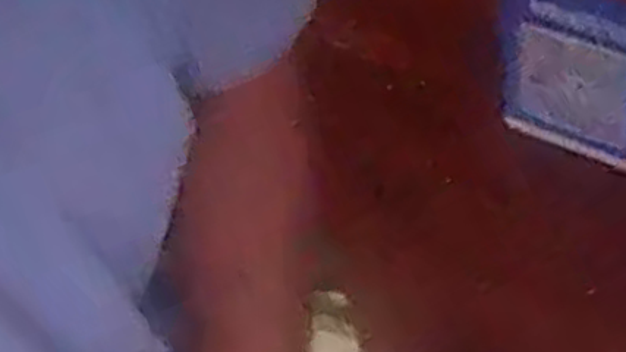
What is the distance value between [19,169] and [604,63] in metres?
0.412

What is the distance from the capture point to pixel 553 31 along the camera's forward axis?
2.001ft

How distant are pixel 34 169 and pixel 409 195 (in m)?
0.468

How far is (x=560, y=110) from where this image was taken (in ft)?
2.168

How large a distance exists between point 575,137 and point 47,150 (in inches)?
17.51

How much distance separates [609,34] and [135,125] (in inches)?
13.36

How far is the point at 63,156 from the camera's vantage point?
0.343 metres

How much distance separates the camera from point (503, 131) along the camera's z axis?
719 mm

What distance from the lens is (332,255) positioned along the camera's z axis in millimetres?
757

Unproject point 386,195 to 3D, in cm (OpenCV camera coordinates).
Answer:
(6.0, 1.6, 75.5)

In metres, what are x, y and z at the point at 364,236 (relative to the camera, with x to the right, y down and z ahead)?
(0.043, 0.050, 0.774)

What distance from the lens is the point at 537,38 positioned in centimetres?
62.0

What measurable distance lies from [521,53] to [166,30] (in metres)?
0.331

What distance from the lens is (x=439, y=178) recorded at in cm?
75.4

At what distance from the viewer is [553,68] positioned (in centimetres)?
63.2

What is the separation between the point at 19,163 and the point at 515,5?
38.6 cm

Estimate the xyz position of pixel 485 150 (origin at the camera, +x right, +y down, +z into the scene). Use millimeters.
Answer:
(139, -21, 736)

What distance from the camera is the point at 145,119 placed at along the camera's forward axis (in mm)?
390
